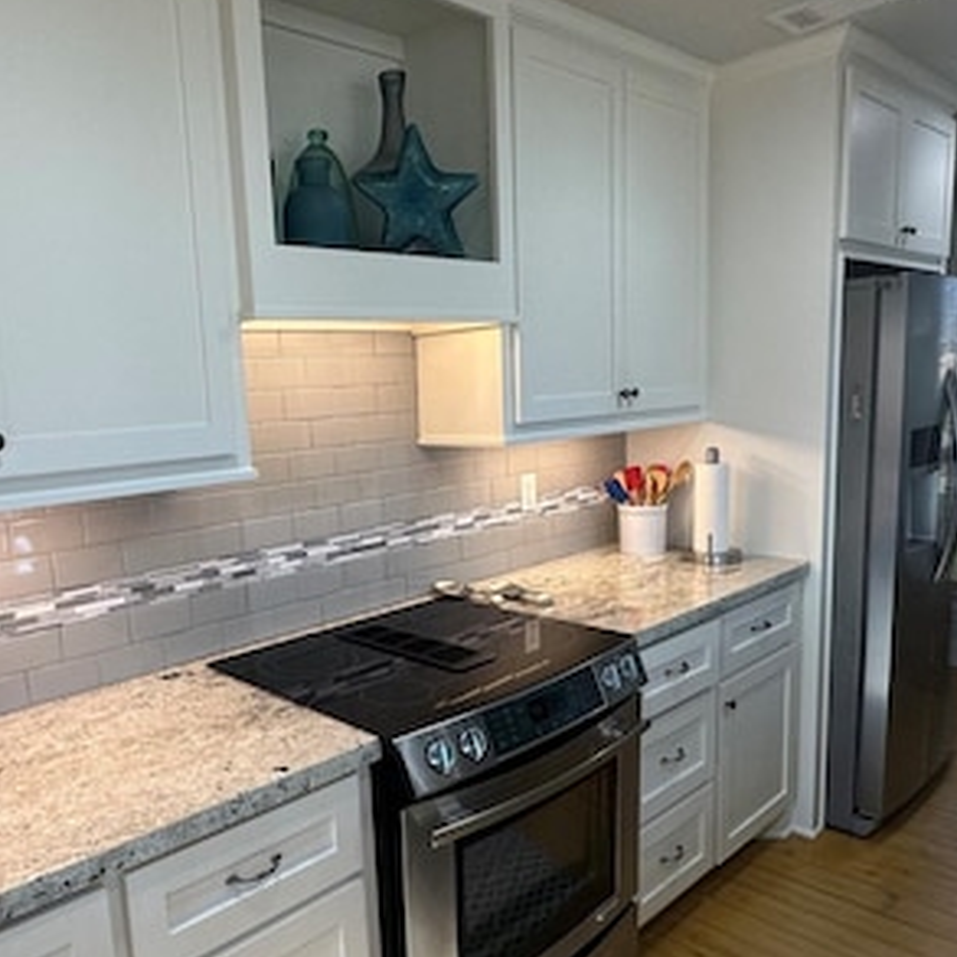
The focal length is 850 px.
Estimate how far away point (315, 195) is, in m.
1.77
